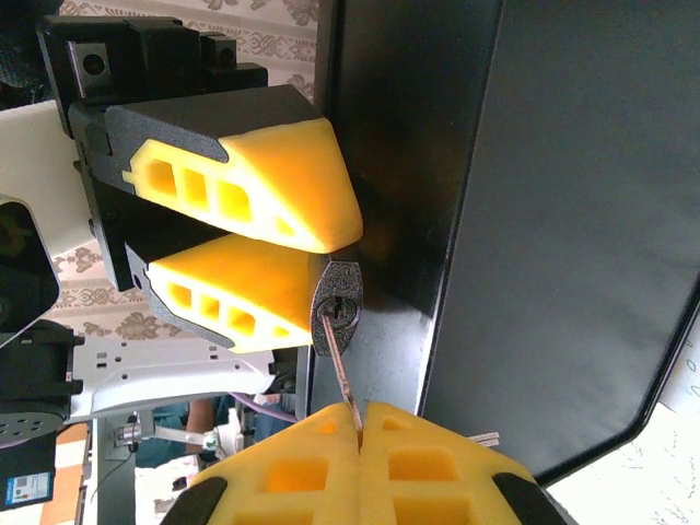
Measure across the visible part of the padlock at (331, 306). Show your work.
Real size ≈ 1.3 cm
Edge pixels: (312, 306), (362, 306)
Apparent size = 362 - 312 = 50 px
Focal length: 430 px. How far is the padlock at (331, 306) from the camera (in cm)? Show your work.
Depth = focal length * real size / apparent size = 430 * 1.3 / 50 = 11.2 cm
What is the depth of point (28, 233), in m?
0.124
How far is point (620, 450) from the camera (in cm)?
26.9
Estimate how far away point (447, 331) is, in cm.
11.7
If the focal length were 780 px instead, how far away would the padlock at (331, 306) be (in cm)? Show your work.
Depth = focal length * real size / apparent size = 780 * 1.3 / 50 = 20.3 cm
